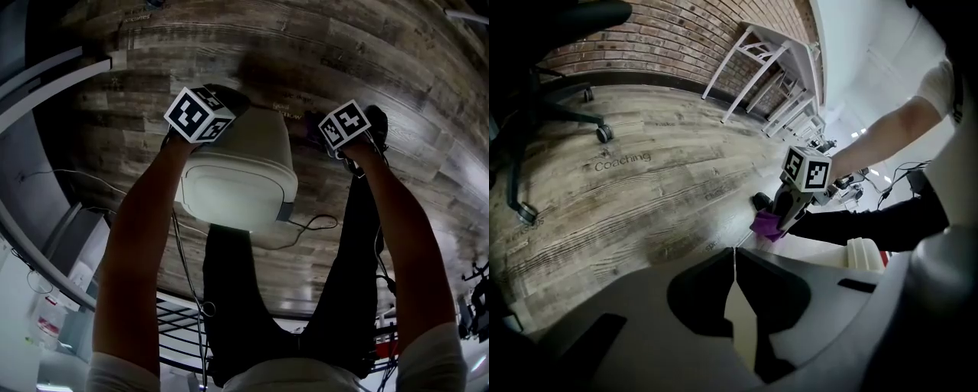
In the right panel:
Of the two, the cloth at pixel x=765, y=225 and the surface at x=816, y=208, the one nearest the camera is the cloth at pixel x=765, y=225.
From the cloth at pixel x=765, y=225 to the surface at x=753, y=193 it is 377 mm.
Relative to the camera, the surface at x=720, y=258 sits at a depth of 80 mm.
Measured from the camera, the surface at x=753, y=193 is 641 mm away.
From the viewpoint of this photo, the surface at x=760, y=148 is 1004 mm away.
